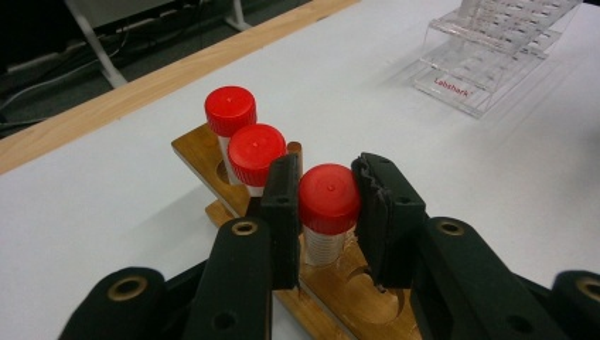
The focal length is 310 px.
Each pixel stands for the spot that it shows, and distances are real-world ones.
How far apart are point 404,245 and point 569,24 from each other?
522 millimetres

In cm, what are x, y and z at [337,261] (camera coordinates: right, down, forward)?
(1.4, 3.3, 11.3)

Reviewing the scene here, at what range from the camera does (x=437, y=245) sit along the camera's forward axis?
0.064 meters

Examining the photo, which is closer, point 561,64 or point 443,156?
point 443,156

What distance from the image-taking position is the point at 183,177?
27.5 centimetres

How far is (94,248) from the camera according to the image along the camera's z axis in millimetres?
233

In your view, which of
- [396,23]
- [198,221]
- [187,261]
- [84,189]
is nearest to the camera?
[187,261]

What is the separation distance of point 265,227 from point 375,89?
0.305 m

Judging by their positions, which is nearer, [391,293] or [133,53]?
[391,293]

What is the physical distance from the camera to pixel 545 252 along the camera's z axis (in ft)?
0.695

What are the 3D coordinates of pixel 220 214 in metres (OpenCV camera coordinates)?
(-0.059, 0.032, 0.226)

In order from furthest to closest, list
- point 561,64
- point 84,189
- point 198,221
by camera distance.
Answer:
point 561,64 > point 84,189 > point 198,221

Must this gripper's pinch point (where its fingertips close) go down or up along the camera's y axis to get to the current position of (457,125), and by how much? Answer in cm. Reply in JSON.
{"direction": "up", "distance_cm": 5.2}

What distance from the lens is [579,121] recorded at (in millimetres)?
293

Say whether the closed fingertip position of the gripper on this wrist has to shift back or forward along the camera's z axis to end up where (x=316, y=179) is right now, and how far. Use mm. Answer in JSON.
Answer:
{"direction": "back", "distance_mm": 21}

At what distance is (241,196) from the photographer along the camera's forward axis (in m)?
0.149

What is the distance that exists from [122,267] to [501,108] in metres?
0.373

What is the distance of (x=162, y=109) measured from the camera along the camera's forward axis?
340 mm

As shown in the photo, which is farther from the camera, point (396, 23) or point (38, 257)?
point (396, 23)

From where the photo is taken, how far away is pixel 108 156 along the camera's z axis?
297 mm

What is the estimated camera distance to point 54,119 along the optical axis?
0.372m

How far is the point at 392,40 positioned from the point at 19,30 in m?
2.017

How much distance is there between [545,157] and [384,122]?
0.142m

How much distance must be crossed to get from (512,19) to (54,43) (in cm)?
216.2

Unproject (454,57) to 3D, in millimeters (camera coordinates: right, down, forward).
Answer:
(158, -115, 312)

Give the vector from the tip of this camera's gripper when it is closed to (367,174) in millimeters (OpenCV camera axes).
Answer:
(10, -6, -25)

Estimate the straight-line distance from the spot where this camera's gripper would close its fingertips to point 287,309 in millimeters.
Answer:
107
